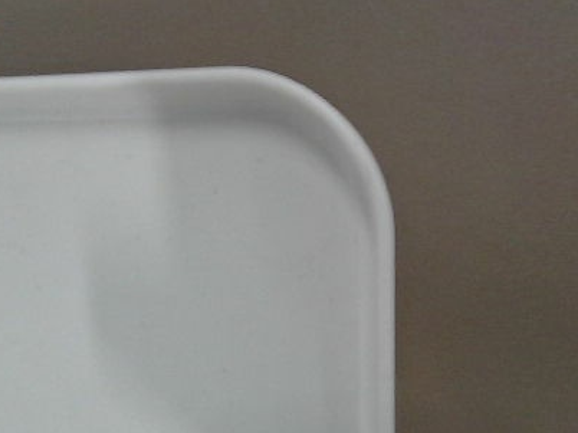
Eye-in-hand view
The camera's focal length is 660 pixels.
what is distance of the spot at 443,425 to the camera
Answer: 208 mm
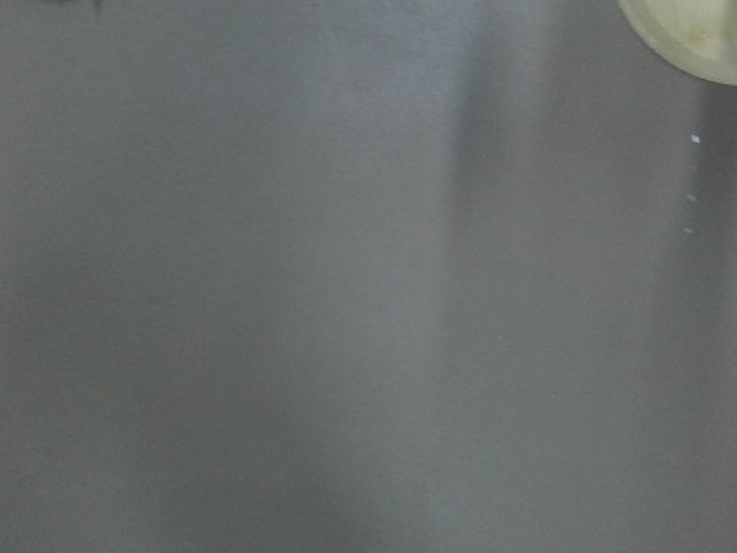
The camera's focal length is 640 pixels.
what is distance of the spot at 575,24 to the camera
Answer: 326 mm
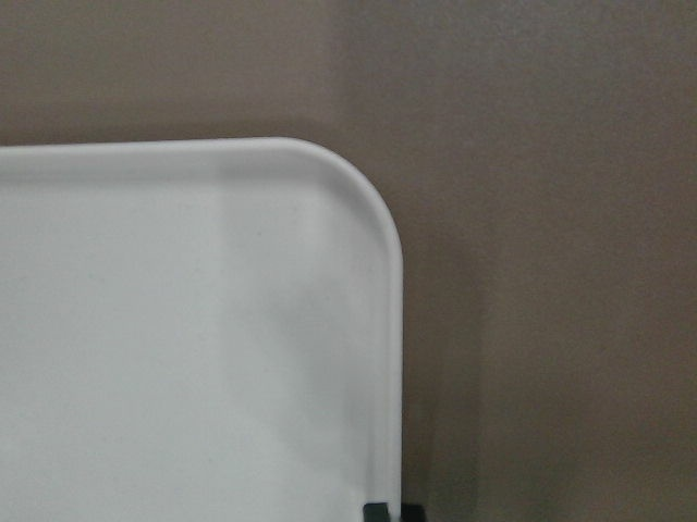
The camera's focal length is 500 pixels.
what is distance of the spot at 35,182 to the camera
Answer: 176 mm
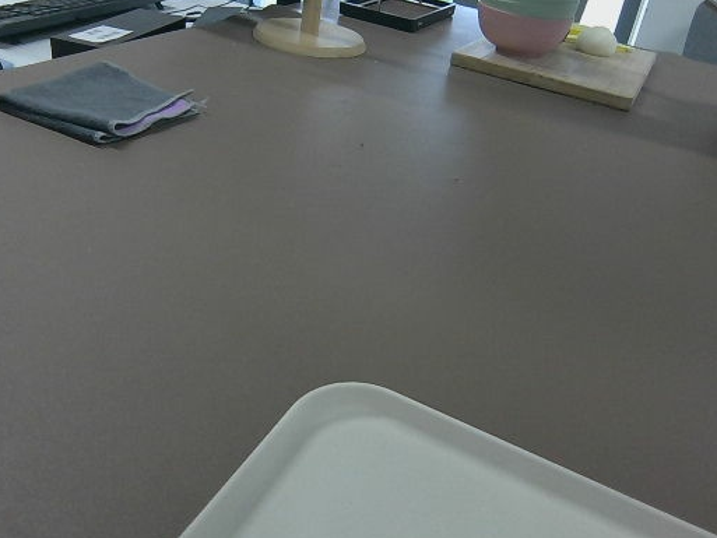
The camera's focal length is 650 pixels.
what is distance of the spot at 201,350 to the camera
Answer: 330 mm
